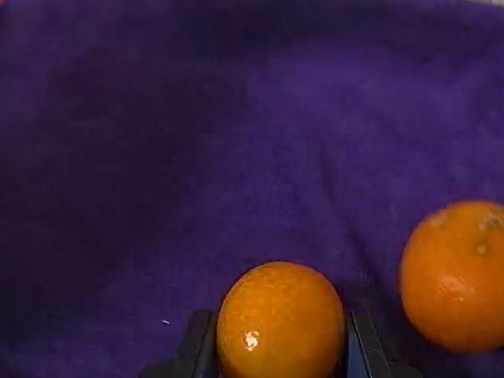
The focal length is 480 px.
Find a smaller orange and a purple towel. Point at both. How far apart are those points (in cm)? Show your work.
Smaller orange: at (281, 318), depth ≈ 10.3 cm
Purple towel: at (164, 138), depth ≈ 19.2 cm
Offset in the image plane ≈ 7.0 cm
Depth offset = 19.2 - 10.3 = 8.9 cm
Distance = sqrt(offset in the image plane^2 + depth offset^2) = sqrt(7.0^2 + 8.9^2) = 11.3 cm
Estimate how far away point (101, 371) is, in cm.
13.1
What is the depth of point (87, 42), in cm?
23.3
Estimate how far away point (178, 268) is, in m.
0.152
